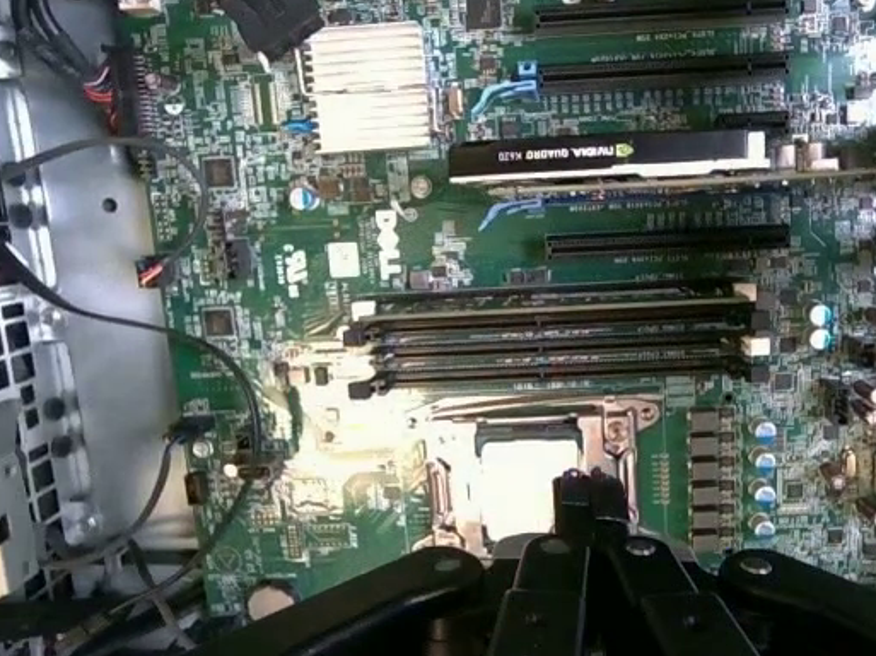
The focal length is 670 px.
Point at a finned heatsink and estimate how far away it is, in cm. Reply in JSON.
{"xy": [366, 82], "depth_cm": 24.3}
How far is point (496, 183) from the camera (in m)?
0.189
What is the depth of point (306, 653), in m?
0.081
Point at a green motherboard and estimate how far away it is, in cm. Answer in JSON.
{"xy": [335, 231], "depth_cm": 26.2}
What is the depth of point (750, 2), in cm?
23.5
